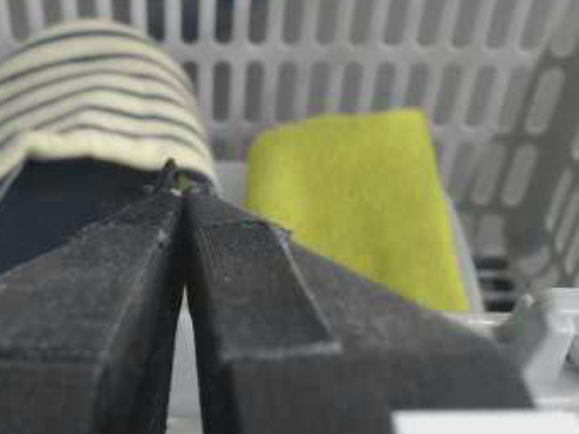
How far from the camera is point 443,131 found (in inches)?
21.91

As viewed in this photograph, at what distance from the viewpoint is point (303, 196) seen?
435 mm

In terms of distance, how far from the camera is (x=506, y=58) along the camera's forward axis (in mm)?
533

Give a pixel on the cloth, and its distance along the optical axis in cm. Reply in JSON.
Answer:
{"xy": [356, 199], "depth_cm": 43.1}

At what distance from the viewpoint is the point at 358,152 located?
0.449 meters

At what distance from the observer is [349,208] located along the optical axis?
42.9 centimetres

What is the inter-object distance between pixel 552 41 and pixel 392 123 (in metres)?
0.122

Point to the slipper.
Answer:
(63,123)

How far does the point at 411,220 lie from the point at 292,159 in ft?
0.194

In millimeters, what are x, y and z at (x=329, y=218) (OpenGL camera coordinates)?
(16, -1, -426)

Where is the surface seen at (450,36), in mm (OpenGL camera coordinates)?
(77, 86, -522)

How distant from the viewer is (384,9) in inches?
19.95

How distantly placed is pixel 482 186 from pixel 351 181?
164 millimetres

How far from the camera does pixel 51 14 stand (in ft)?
1.659

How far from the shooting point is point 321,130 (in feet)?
1.504
